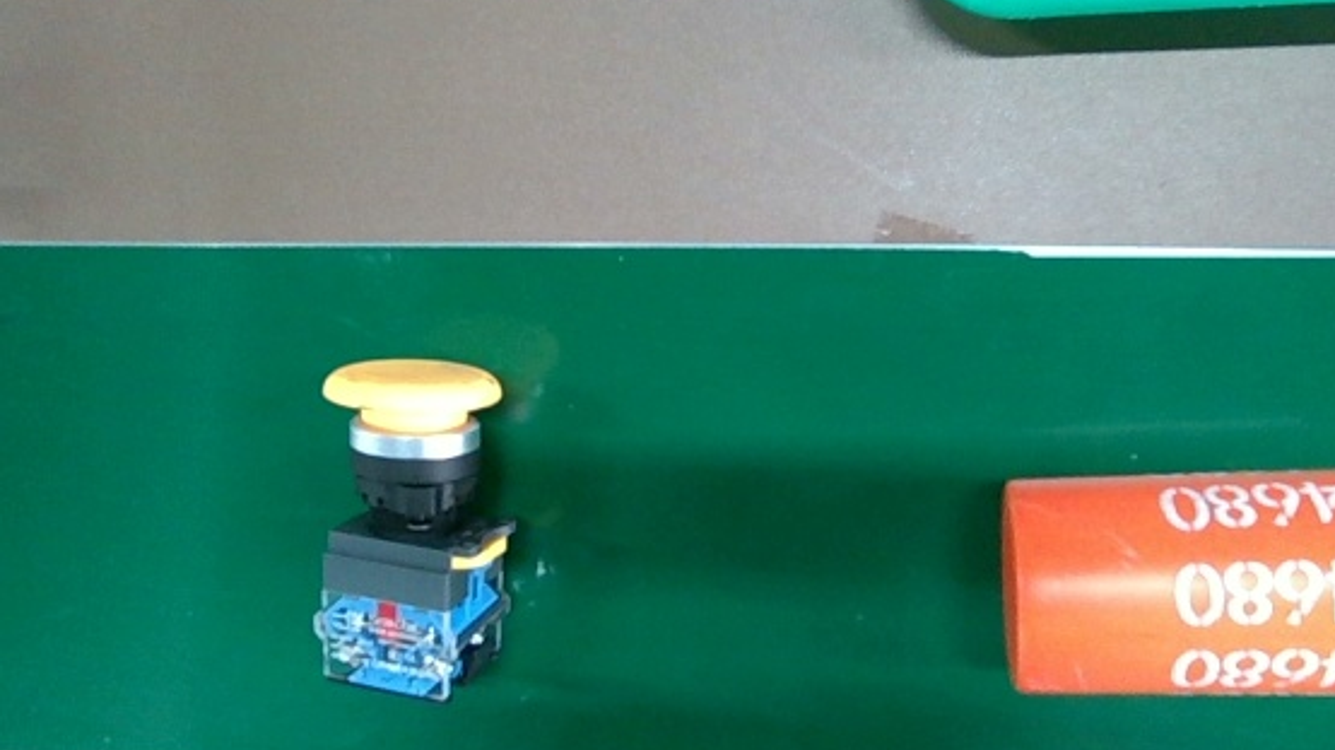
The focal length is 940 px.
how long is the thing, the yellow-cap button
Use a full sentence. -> The length of the yellow-cap button is about 3.9 centimeters.
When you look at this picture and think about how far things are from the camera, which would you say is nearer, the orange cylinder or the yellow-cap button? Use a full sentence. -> Between the orange cylinder and the yellow-cap button, the lens is nearest to the orange cylinder.
